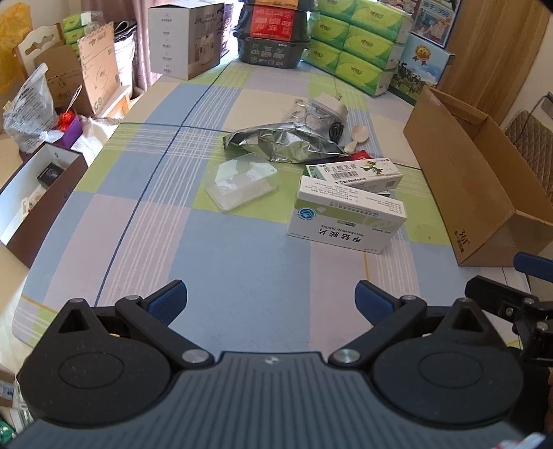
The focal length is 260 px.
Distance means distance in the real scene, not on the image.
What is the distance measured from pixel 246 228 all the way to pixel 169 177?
137 millimetres

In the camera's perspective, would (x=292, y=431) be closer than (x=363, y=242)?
Yes

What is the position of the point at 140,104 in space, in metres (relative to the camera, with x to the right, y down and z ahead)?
(-0.268, -0.234, 0.437)

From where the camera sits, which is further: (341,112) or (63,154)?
(63,154)

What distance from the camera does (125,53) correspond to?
1072 millimetres

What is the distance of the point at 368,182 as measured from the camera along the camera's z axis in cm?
30.4

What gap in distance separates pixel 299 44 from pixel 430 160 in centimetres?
43.1

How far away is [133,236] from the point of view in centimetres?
27.2

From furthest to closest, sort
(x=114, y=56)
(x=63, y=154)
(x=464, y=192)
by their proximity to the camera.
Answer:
(x=114, y=56) > (x=63, y=154) > (x=464, y=192)

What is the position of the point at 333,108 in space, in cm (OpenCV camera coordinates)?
(10.9, -19.9, 42.3)

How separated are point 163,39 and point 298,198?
0.509 meters

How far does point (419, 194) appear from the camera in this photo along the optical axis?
0.390 metres

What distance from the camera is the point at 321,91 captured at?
1.839 feet

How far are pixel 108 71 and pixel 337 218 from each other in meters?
1.350

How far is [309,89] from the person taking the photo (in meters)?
0.557

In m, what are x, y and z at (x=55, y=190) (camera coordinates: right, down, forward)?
(-0.563, -0.076, 0.489)

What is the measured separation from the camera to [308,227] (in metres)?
0.287

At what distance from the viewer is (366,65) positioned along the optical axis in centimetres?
54.2

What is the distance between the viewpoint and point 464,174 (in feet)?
1.007

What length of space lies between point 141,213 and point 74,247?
0.100 meters

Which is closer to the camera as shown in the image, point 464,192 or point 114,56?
point 464,192

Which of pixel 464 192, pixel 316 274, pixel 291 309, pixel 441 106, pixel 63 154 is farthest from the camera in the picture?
pixel 63 154

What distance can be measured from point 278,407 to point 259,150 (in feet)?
1.142
